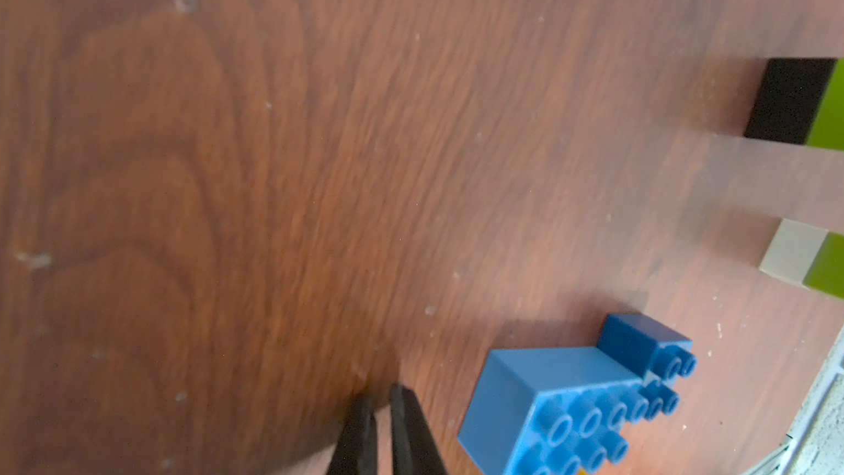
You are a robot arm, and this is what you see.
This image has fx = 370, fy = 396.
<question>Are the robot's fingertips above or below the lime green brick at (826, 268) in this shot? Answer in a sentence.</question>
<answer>The robot's fingertips appear below the lime green brick at (826, 268) in the shot.</answer>
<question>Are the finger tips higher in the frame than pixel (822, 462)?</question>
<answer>Yes.</answer>
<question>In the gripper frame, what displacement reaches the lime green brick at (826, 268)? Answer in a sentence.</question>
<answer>Move 23.3 cm right, 3.6 cm down and 9.4 cm forward.</answer>
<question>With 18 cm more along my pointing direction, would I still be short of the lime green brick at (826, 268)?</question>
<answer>no</answer>
